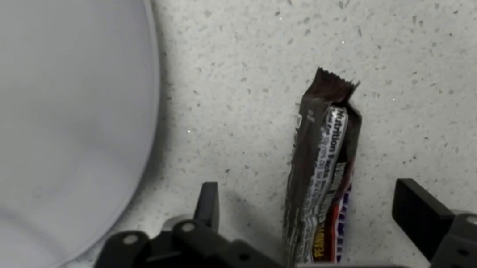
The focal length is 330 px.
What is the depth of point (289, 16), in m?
0.154
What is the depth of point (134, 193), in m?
0.189
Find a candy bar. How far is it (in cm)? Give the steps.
Pixel: (320, 179)
Edge pixels: (291, 165), (352, 174)
Apparent size = √((352 − 291)² + (174 − 165)²) = 62 px
Actual size ≈ 3.0 cm
Depth = focal length × actual size ÷ apparent size = 330 × 3.0 ÷ 62 = 16.0 cm
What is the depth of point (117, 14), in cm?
15.1
